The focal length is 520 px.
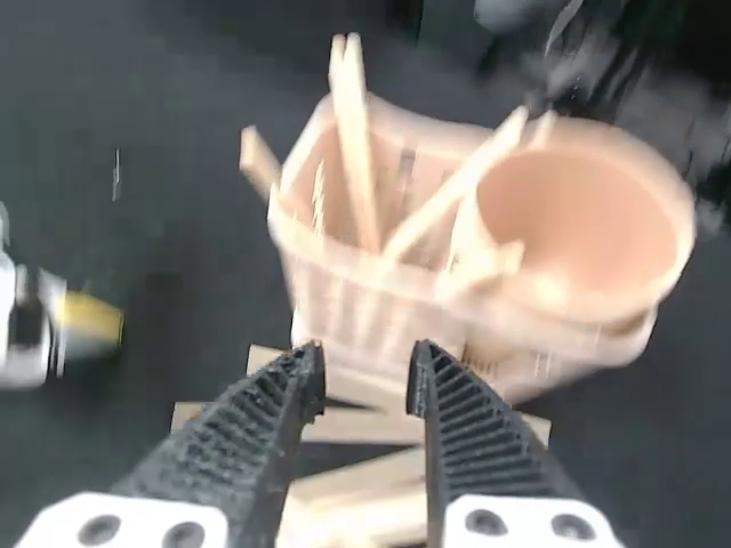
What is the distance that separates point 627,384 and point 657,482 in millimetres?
60

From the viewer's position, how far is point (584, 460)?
1.044ft

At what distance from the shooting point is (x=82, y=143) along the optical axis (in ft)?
1.31

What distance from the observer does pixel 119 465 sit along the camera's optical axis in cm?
30.6

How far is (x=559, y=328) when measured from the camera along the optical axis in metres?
0.19

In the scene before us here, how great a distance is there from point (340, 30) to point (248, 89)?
104mm

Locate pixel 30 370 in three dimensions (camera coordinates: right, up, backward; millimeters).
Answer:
(-204, -64, -324)

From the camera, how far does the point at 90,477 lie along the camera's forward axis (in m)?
0.30

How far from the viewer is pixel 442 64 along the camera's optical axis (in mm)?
450

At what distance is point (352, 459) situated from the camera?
1.024 feet

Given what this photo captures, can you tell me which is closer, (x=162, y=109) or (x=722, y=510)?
(x=722, y=510)

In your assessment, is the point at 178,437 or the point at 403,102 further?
the point at 403,102

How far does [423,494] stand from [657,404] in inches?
6.40

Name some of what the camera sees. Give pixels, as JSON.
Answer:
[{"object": "paper cup", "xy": [583, 228]}]

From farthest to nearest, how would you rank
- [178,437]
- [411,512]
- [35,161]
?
[35,161], [411,512], [178,437]

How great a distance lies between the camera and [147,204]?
0.38 m

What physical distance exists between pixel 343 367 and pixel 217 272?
110mm

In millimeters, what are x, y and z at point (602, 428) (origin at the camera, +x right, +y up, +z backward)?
(153, -101, -326)
